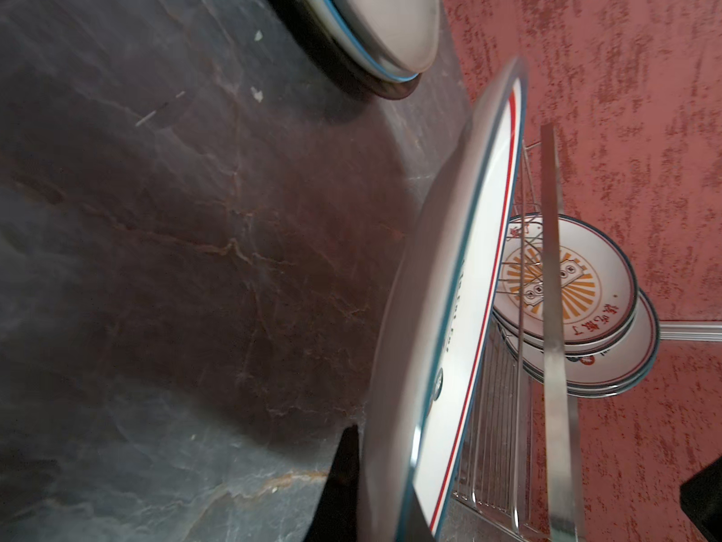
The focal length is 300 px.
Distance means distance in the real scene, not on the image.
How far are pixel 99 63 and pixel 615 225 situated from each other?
774mm

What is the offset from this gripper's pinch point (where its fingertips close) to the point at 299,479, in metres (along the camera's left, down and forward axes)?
(0.033, 0.050, 0.063)

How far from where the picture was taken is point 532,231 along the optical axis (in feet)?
1.368

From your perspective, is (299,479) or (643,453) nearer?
(299,479)

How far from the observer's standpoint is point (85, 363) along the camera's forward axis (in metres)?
0.094

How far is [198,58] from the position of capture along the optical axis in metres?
0.128

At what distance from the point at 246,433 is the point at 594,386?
1.444 feet

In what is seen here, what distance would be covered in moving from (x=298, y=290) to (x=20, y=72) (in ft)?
0.383

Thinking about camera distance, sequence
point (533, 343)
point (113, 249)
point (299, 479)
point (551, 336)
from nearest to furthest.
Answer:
point (113, 249) → point (299, 479) → point (551, 336) → point (533, 343)

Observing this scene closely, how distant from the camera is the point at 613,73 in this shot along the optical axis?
1.382 feet

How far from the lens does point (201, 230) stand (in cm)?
12.5

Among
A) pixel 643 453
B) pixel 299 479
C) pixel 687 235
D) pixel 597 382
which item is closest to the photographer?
pixel 299 479

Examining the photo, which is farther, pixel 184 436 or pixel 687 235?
pixel 687 235

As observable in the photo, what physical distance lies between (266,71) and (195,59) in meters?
0.038

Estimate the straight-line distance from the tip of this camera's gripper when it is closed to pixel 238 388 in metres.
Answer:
0.067

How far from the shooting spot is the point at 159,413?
0.108m

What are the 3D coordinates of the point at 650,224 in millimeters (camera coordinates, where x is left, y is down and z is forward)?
(-555, -84, 568)

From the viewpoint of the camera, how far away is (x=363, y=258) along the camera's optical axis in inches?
8.52

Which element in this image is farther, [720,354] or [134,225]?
[720,354]

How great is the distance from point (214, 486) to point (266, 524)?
0.119 feet

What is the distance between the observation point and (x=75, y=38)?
96 mm

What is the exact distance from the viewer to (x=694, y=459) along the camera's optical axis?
0.617m

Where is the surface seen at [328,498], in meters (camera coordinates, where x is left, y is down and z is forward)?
(0.007, 0.047, 0.067)

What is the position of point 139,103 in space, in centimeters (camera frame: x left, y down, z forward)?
(7.8, -5.5, 10.9)

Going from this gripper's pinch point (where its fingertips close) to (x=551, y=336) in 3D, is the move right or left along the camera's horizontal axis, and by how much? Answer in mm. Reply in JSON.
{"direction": "right", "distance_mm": 146}

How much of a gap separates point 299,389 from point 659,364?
0.973 m

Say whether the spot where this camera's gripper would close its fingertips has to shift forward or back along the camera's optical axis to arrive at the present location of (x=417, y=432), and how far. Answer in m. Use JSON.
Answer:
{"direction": "back", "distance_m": 0.033}
